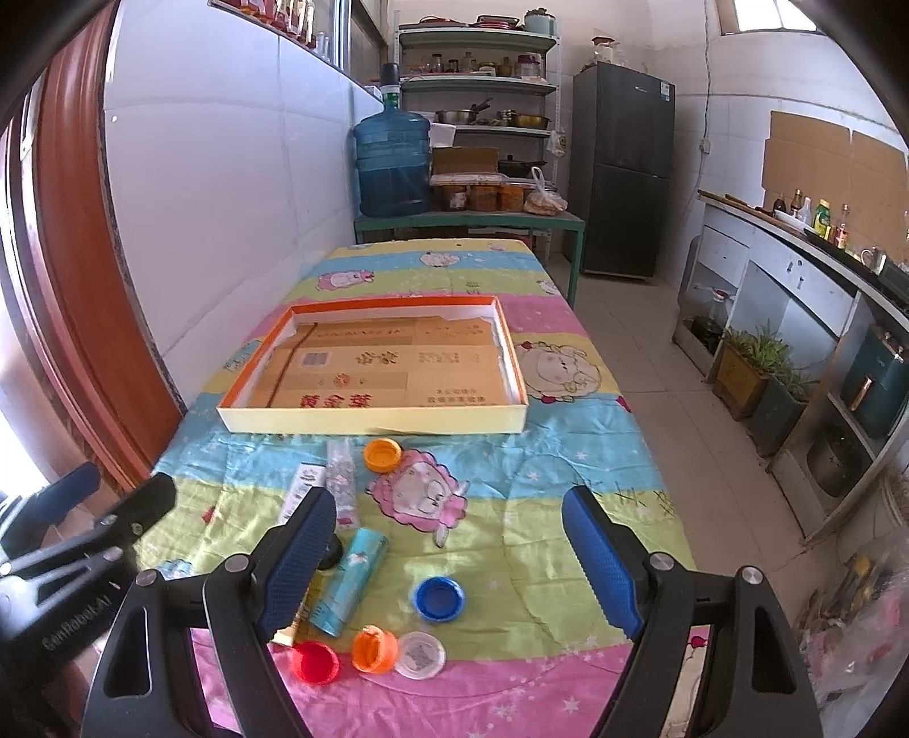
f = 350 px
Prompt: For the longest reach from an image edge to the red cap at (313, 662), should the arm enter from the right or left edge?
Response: right

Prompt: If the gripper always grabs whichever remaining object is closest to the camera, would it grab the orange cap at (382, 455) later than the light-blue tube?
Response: yes

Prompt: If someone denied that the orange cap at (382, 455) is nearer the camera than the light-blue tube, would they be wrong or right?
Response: right

